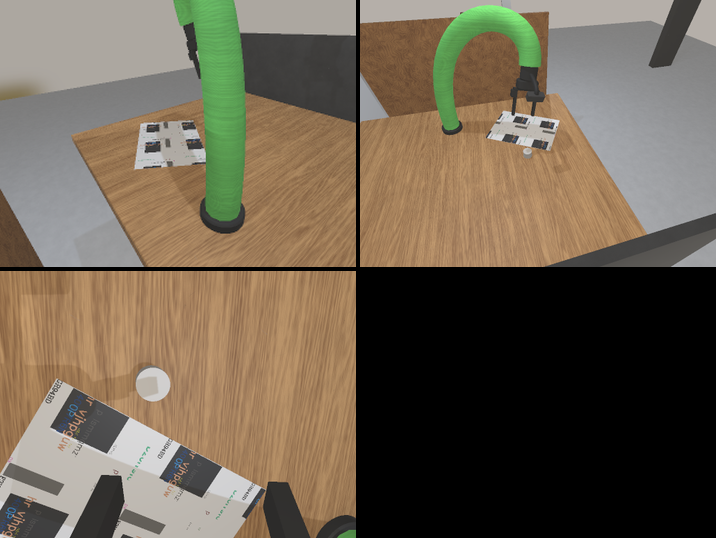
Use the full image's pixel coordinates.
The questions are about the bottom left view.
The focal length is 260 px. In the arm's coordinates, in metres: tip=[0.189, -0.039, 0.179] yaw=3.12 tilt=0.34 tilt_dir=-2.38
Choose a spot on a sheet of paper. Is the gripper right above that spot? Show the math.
Sheet of paper: pixel (109, 445)
Spot straight below the gripper: (156, 398)
Gap right in the image ≈ -0.053 m
Gap up in the image ≈ -0.054 m
Image right, in the arm's axes = (cos(yaw), sin(yaw)) = (cos(3.12), sin(3.12)) = (-1.000, 0.022)
Image up, in the arm's axes = (-sin(yaw), cos(yaw)) = (-0.022, -1.000)
Move = gap right × image right + gap up × image up = -0.053 × (-1.000, 0.022) + (-0.054) × (-0.022, -1.000) = (0.054, 0.053) m
Goal = tip + move = (0.189, -0.039) + (0.054, 0.053) = (0.243, 0.014) m
Length of the move = √(0.054² + 0.053²) = 0.076 m
Lined up (within 0.02 m)? 0.076 ≥ 0.02, so no
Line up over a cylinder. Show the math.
Cylinder: pixel (152, 383)
Spot straight below the gripper: (156, 398)
Gap right in the image ≈ -0.006 m
Gap up in the image ≈ 0.022 m
Image right, in the arm's axes = (cos(yaw), sin(yaw)) = (cos(3.12), sin(3.12)) = (-1.000, 0.022)
Image up, in the arm's axes = (-sin(yaw), cos(yaw)) = (-0.022, -1.000)
Move = gap right × image right + gap up × image up = -0.006 × (-1.000, 0.022) + 0.022 × (-0.022, -1.000) = (0.006, -0.022) m
Goal = tip + move = (0.189, -0.039) + (0.006, -0.022) = (0.195, -0.061) m
Length of the move = √(0.006² + (-0.022)²) = 0.023 m
Lined up already (within 0.02 m)? 0.023 ≥ 0.02, so no
